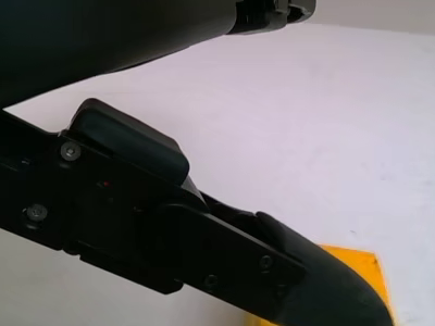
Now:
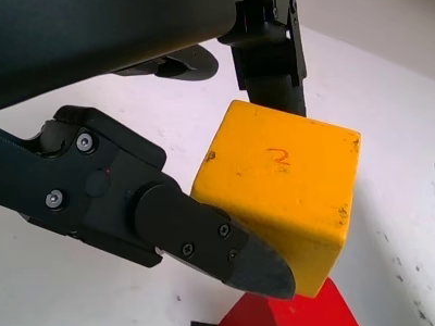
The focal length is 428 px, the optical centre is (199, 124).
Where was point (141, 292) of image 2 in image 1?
[424, 325]
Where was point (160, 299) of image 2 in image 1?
out of view
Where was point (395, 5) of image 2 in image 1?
out of view
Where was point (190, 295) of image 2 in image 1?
out of view
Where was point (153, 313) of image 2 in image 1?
out of view
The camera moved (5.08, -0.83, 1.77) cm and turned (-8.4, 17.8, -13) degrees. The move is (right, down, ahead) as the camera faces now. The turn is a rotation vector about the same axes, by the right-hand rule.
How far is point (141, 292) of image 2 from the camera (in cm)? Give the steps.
In image 1: (424, 325)
Lens distortion: small
Corrected for the turn = (424, 325) rotated by (8.4, -17.8, 13) degrees = (231, 264)
Shift in x = 231 - 141 = 90 px
Pixels from centre = 231 - 199 = 32 px
Depth = (focal length * move right - pixels from centre * move ahead) / shift = (428 * 5.08 - 32 * 1.77) / 90 = (2174.24 - 56.64) / 90 = 2117.6 / 90 = 23.5 cm
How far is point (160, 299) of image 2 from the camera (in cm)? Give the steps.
In image 1: out of view, so can't triangulate
Depth: about 23.1 cm
